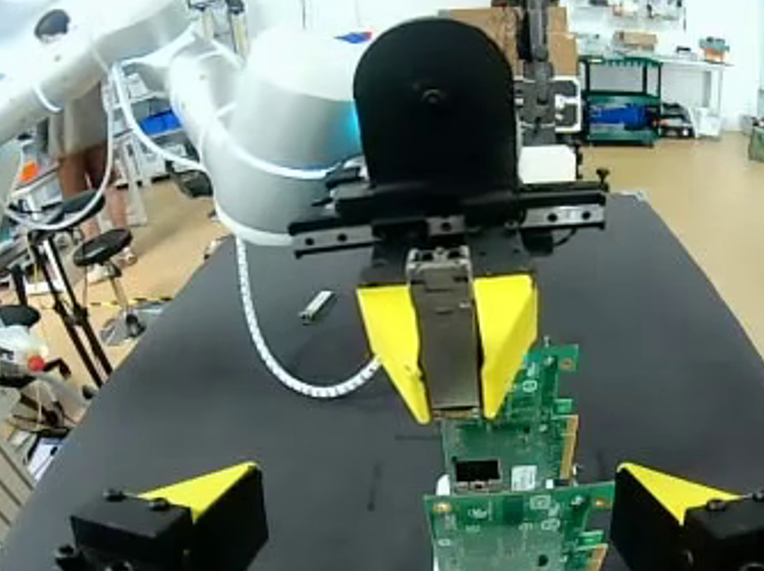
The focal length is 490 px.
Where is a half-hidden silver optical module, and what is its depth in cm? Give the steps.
Position in the image: (446, 308)
Edge pixels: (419, 337), (478, 329)
Apparent span = √((478 - 419)² + (337 - 329)²) = 60 px
True span ≈ 1.6 cm
Distance = focal length · true span / apparent span = 490 · 1.6 / 60 = 13.1 cm
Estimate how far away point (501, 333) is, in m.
0.143
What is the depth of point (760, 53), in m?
3.517
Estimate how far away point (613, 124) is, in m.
3.636
